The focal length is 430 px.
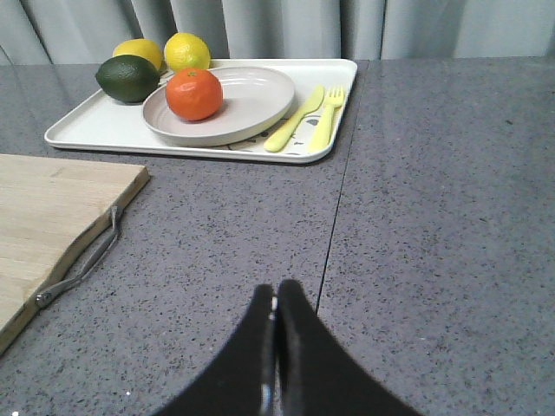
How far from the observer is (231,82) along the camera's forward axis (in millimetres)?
637

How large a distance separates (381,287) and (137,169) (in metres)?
0.284

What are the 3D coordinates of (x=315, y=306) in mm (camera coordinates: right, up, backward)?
(30, -80, -316)

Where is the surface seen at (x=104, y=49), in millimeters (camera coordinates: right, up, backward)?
(-308, 268, -778)

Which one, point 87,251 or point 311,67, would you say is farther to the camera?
point 311,67

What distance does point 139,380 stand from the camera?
0.936ft

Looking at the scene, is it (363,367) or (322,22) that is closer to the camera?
(363,367)

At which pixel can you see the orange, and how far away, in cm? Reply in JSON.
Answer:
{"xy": [193, 94], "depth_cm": 52.3}

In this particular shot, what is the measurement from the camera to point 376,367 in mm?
275

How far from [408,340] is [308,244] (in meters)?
0.114

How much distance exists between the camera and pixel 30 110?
65.6cm

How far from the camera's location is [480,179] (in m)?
0.411

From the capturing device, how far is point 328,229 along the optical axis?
1.244 ft

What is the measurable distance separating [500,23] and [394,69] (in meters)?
0.159

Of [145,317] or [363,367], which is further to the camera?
[145,317]

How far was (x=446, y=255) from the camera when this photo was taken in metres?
0.342

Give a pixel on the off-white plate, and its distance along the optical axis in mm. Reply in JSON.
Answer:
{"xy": [252, 100], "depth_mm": 586}

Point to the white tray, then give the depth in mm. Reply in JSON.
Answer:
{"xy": [96, 126], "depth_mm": 581}

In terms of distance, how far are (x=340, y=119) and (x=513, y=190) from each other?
0.201 meters

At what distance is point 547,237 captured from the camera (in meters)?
0.345
